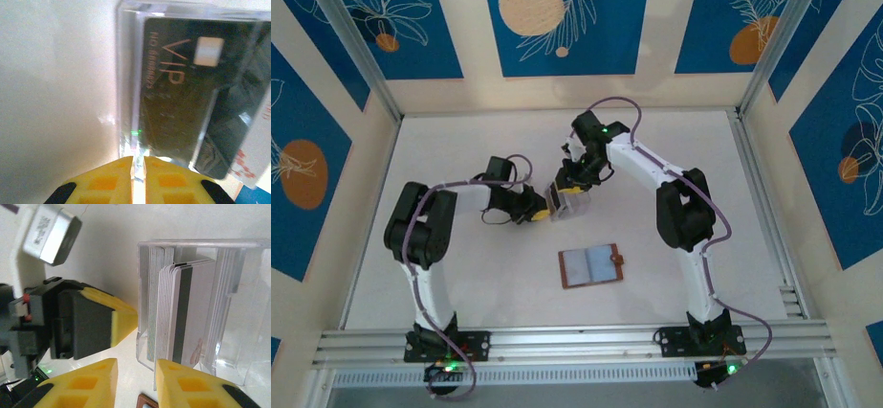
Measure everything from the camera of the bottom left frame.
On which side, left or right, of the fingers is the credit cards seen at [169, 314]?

right

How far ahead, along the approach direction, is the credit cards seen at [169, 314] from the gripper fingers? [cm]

2.2

